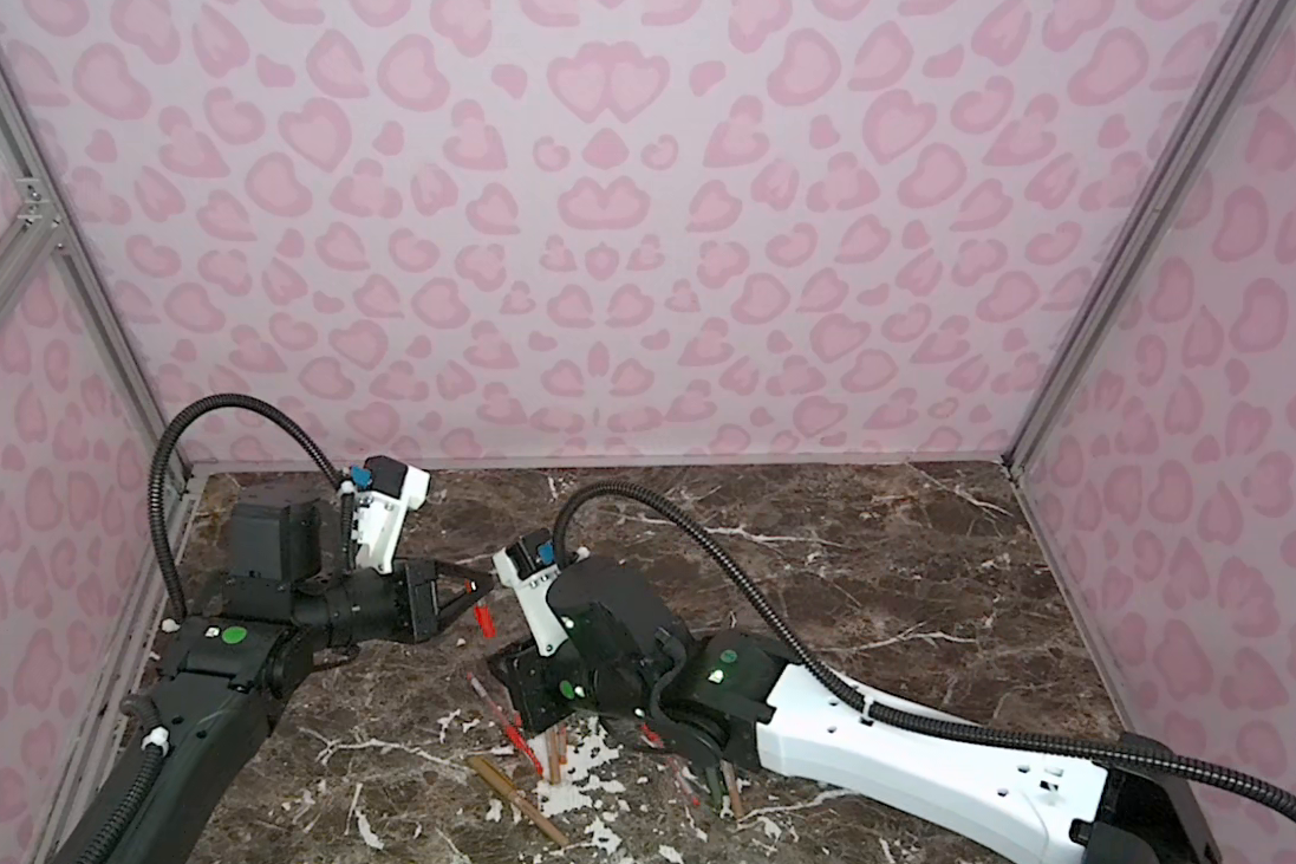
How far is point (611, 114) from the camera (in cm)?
91.6
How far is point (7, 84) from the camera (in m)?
0.858
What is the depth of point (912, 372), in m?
1.161
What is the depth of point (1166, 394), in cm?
98.9
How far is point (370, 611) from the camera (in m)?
0.672
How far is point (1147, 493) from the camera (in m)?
1.020
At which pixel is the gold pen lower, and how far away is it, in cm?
(496, 779), 93.2 cm
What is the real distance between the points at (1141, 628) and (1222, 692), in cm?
13.1
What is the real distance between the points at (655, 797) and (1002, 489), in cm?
67.2
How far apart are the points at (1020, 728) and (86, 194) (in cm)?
117.4
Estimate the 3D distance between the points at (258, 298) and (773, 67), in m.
0.631
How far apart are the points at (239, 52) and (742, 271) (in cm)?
58.3
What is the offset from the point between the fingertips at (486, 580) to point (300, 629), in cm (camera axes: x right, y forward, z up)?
-11.6, -15.6, -2.6
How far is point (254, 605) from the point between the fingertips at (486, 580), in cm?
21.3
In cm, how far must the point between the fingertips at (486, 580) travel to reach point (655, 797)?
32.5
